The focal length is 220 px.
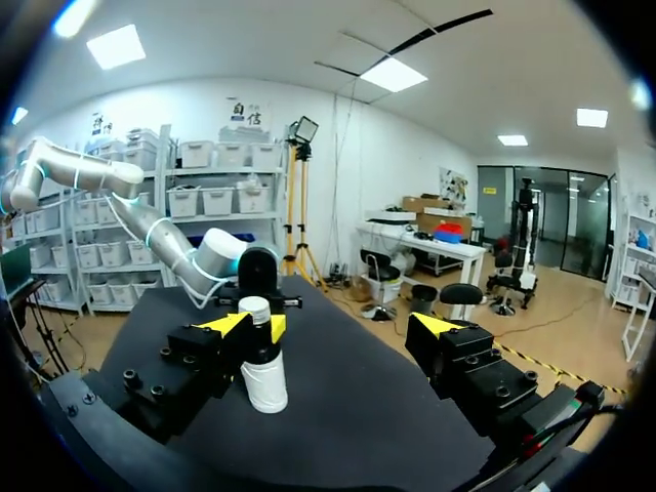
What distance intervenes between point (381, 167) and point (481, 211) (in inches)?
150.77

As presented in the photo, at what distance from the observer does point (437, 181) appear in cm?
382.3

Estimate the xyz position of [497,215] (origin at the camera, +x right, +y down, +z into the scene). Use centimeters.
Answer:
(436.0, -68.5, 448.8)

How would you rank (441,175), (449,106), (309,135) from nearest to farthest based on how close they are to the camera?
(309,135)
(449,106)
(441,175)

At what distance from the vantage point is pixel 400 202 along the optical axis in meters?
3.377

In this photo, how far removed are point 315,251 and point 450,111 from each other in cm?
301.2

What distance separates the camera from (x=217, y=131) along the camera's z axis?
1937 millimetres

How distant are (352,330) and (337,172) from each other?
248.3 cm

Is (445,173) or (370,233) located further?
(445,173)

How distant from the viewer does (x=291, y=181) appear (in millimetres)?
1875

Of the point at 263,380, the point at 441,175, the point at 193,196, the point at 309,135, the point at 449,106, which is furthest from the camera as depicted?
the point at 441,175

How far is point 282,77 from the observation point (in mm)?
2018

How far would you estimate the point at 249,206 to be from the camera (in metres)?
1.777

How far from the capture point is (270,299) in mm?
319

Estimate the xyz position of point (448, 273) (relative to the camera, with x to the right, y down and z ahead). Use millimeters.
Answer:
(1897, 519, 3174)

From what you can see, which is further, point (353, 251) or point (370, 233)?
point (353, 251)

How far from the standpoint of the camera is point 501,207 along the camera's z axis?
14.309ft

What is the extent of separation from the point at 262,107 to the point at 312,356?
103.67 inches

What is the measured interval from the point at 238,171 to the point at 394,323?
1.990 m

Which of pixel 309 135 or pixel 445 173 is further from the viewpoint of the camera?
pixel 445 173

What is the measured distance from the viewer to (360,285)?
2.379m

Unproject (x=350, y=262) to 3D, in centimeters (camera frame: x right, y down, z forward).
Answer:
(24.0, 30.1, 305.5)

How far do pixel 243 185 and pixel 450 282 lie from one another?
2914 mm
